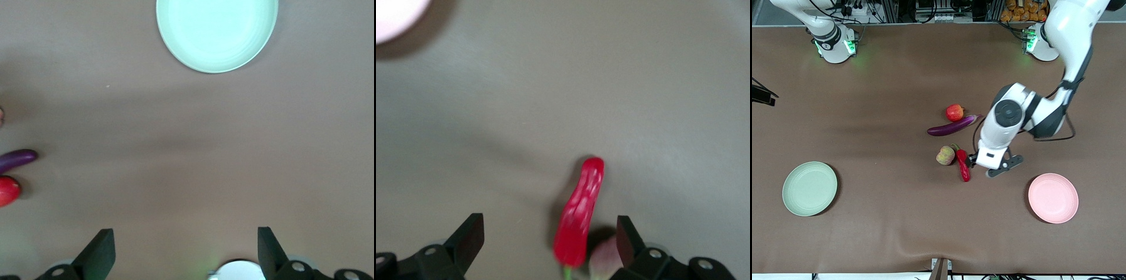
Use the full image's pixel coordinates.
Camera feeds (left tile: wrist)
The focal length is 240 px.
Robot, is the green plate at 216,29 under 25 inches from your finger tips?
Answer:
yes
